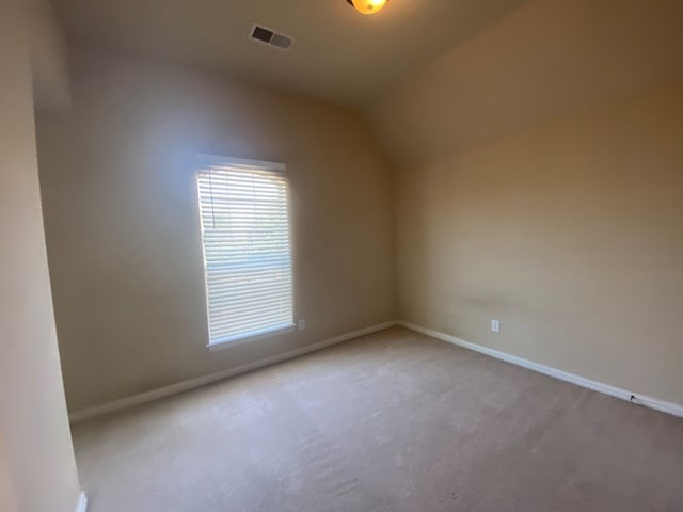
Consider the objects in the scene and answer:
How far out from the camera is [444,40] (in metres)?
2.42

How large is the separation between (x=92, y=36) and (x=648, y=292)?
14.8ft

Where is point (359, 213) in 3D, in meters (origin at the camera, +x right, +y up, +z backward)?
(0.22, 0.53, -3.90)

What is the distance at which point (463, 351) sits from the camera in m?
3.47

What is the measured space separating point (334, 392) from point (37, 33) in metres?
2.98

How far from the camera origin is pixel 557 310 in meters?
2.84

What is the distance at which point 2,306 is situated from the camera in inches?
39.7

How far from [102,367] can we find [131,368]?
193 millimetres

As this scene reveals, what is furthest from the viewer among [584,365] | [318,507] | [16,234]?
[584,365]

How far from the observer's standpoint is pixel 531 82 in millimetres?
2547

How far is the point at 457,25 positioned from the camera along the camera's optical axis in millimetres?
2248

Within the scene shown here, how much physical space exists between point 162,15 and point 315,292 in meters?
2.67

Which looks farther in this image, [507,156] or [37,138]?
[507,156]

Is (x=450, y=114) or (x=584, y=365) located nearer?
(x=584, y=365)

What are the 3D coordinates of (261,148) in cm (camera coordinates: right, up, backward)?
(-79, 107, -307)

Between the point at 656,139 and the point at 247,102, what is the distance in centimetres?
333

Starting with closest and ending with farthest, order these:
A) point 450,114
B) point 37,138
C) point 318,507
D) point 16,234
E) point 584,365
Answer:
point 16,234 → point 318,507 → point 37,138 → point 584,365 → point 450,114

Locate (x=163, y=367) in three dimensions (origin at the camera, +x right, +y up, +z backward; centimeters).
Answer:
(-153, -96, -266)

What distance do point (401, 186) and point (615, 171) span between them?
220cm

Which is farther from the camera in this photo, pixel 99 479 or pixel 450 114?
pixel 450 114

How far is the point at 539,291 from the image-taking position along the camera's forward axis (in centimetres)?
296

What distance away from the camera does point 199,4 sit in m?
1.99

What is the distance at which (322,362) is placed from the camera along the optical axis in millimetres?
3266
